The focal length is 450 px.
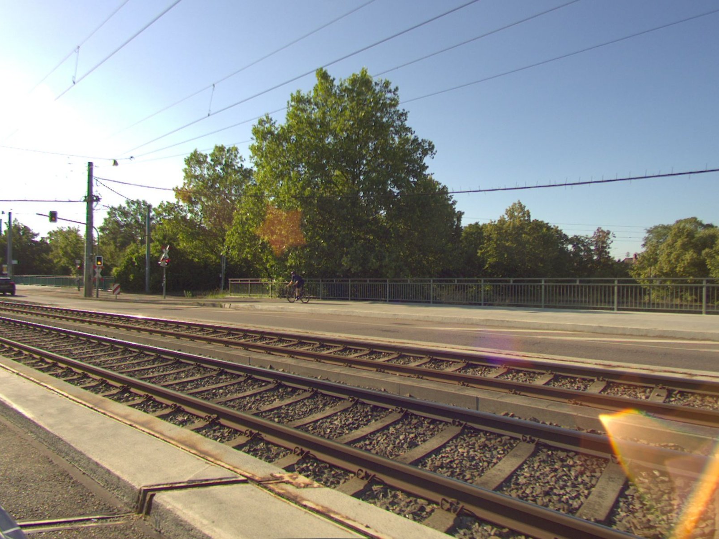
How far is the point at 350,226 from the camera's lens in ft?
80.3

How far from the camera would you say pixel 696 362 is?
29.9 ft

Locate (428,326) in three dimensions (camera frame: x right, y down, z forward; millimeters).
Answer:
(2452, 2011, 16401)

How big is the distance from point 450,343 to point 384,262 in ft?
41.4

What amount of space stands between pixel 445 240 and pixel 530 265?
21521 millimetres

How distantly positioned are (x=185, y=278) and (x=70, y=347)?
35.0 metres

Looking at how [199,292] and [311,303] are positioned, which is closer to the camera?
[311,303]

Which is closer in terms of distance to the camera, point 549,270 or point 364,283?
point 364,283

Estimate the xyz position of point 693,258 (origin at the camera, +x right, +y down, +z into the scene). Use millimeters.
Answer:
(31885, -976, 45154)

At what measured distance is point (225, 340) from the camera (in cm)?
1139

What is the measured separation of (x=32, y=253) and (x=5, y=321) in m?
66.9

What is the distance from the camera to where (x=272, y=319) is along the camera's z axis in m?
19.5

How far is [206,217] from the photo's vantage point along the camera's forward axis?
42154 mm

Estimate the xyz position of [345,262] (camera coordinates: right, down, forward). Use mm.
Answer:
(-736, -333, 23039)

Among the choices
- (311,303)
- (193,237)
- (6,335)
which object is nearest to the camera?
(6,335)

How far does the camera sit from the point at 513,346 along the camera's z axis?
1105 cm

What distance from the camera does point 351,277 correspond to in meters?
25.4

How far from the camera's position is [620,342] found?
1219cm

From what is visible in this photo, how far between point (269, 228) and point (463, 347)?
58.9ft

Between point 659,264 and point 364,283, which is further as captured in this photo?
point 659,264

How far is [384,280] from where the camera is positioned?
2395 centimetres

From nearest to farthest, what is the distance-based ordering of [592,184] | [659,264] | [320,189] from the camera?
[592,184] → [320,189] → [659,264]

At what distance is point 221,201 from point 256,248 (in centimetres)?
1559
